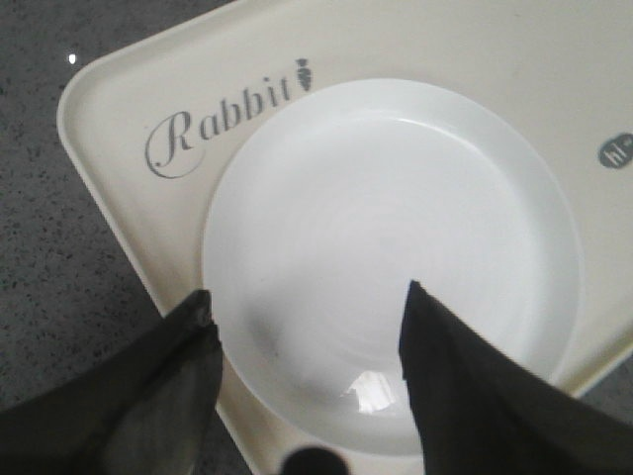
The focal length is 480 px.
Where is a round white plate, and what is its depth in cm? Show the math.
Pixel: (379, 183)
Edge pixels: (228, 355), (545, 165)
Apparent size = √((545 − 228)² + (355 − 165)²) = 370 px
Actual size ≈ 18.2 cm
Depth = focal length × actual size / apparent size = 480 × 18.2 / 370 = 23.6 cm
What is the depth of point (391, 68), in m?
0.27
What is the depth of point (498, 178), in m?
0.26
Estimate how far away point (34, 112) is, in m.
0.24
